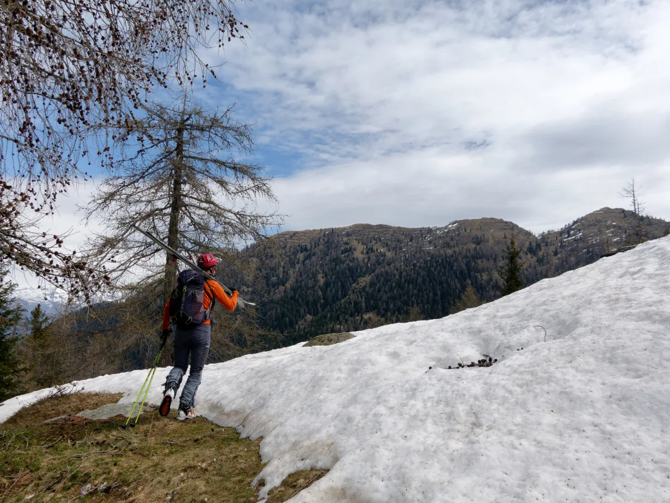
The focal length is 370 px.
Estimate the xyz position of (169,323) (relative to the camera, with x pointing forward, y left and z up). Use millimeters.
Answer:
(7262, 3239, -1408)

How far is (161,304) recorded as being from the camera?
46.0ft

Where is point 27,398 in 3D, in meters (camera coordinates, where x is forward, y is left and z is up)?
(11.15, 9.29, -4.43)

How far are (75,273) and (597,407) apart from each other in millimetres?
5633

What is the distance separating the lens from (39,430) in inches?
260

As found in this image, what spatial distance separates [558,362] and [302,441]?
12.0ft

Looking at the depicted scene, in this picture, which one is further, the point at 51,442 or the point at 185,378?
the point at 185,378

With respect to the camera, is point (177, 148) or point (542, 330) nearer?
point (542, 330)

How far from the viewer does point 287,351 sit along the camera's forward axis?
1424 centimetres

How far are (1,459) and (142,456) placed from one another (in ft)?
5.69

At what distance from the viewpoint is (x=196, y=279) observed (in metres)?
7.05

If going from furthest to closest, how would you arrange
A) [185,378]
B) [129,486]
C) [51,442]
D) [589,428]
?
[185,378] → [51,442] → [129,486] → [589,428]

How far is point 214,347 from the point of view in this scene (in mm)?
14335

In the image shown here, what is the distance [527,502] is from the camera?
3.13 m

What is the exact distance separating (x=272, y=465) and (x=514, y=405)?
317 cm

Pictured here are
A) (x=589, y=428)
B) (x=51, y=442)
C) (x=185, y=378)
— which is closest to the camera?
(x=589, y=428)

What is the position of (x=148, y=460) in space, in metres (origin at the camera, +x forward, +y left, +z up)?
(5.28, 2.67, -2.98)

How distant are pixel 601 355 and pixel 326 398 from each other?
13.4 feet

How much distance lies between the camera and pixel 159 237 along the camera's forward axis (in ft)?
43.5

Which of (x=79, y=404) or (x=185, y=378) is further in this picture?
(x=185, y=378)

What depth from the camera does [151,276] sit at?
44.2 feet

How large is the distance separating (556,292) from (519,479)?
216 inches

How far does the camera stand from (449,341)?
7562 mm
